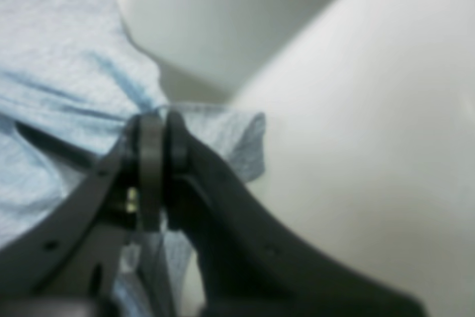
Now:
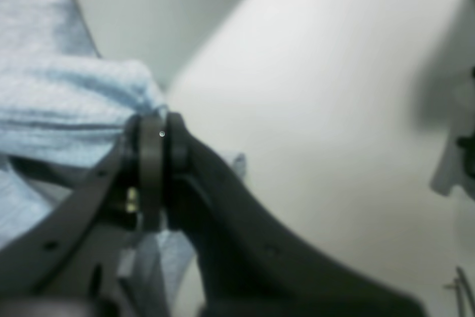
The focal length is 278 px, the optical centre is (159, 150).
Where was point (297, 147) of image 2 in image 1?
[370, 165]
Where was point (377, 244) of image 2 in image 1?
[455, 280]
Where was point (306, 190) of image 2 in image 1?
[378, 214]
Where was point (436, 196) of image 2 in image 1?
out of view
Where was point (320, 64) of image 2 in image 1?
[405, 75]
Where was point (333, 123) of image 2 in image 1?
[415, 142]
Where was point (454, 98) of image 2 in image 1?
out of view
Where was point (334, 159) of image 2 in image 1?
[412, 182]
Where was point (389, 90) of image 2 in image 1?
out of view
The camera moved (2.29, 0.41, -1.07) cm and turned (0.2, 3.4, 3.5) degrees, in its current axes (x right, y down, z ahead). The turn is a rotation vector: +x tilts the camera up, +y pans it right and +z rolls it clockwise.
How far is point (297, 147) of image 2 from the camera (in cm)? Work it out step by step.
Same point in image 1: (370, 165)
Lens distortion: small
With the camera's turn undone = (370, 165) rotated by (-0.2, -3.4, -3.5) degrees = (346, 153)
Shift in x = 346 - 297 = 49 px
Pixels from centre = 346 - 159 = 187 px
Depth = (focal length * move right - pixels from centre * move ahead) / shift = (278 * 2.29 - 187 * (-1.07)) / 49 = (636.62 - (-200.09)) / 49 = 836.71 / 49 = 17.1 cm
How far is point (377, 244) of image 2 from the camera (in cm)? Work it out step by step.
Same point in image 1: (455, 280)
Lens distortion: too large to triangulate
Depth ≈ 16.3 cm
